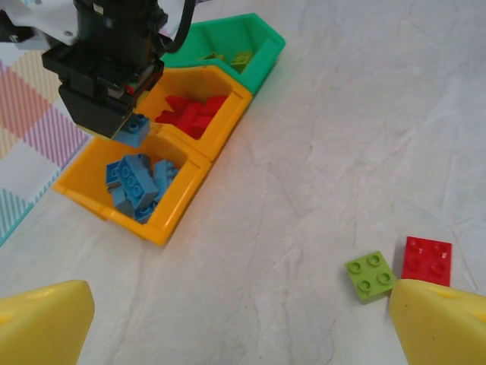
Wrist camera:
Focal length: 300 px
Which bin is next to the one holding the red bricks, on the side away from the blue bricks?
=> The green bin is next to it.
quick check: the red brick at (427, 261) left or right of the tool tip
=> In the photo, the red brick at (427, 261) is found to the right of the gripper.
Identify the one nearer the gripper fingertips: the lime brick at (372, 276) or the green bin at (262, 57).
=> Considering the lime brick at (372, 276) and the green bin at (262, 57), the one nearest the gripper tips turns out to be the lime brick.
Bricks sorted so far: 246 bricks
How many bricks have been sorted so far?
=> 246 bricks
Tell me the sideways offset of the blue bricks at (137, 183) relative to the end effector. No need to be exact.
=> The side offset from the fingertips to the blue bricks at (137, 183) works out to 124 millimetres left.
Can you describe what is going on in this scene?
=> Toy bricks are being sorted by colour into a row of bins on a pale, marbled surface. A black gripper is holding a blue brick above the bin of blue ones, while a few bricks still lie loose on the right.
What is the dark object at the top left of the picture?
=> It looks like a black robot gripper or hand reaching over the bins.
